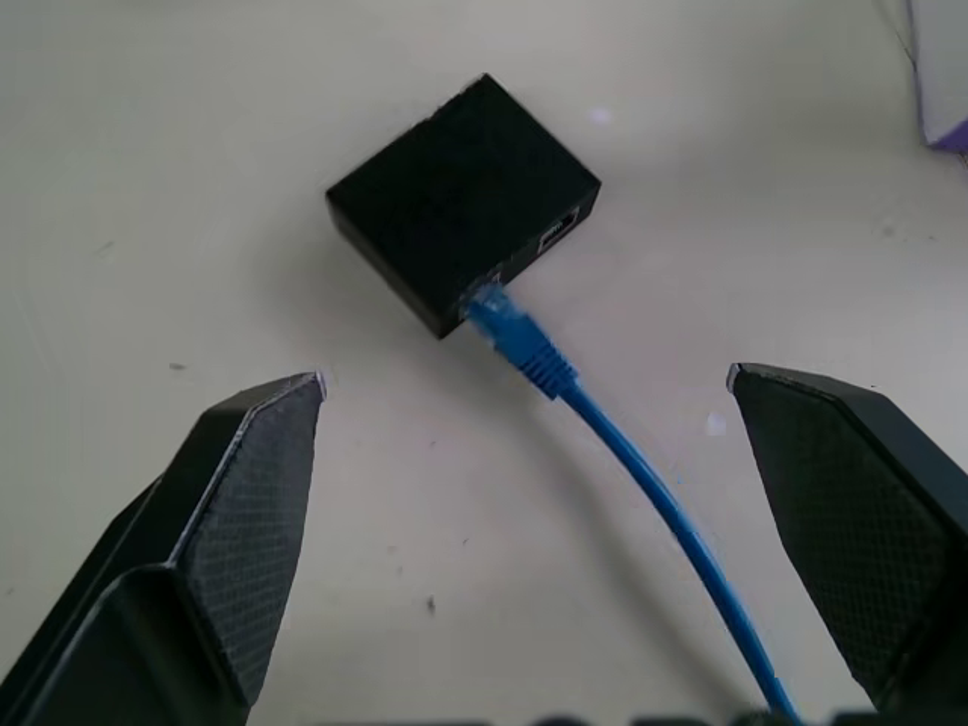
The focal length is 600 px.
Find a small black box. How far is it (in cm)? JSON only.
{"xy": [456, 207], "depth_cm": 15.2}
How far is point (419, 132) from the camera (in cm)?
15.8
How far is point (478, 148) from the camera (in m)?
0.157
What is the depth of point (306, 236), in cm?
16.7
